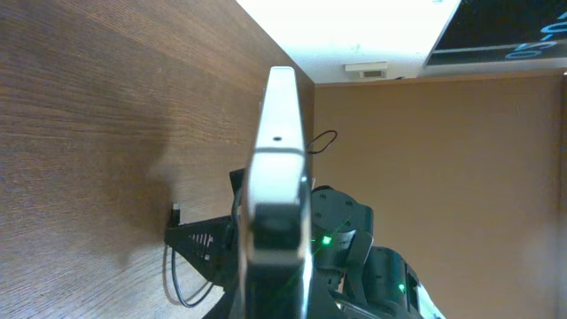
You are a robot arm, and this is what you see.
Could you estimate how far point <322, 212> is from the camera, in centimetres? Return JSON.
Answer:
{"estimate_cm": 27.9}
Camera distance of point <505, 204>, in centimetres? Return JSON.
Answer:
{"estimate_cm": 91.0}
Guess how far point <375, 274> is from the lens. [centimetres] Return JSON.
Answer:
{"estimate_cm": 30.5}
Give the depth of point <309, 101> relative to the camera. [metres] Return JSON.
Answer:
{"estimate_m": 1.080}
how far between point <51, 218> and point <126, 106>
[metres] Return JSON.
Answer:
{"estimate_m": 0.124}
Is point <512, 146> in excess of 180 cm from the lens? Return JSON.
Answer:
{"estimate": false}
